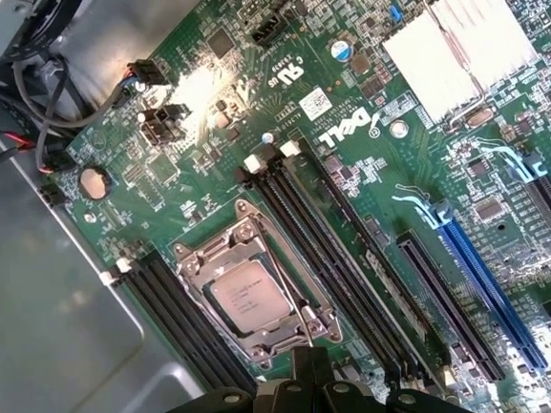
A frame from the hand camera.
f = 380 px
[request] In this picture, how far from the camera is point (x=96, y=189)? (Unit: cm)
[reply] It's about 24.4 cm away.
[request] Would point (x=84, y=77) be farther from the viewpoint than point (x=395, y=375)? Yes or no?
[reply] yes
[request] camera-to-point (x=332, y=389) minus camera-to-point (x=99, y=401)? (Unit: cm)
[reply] I'd say -11.9 cm.
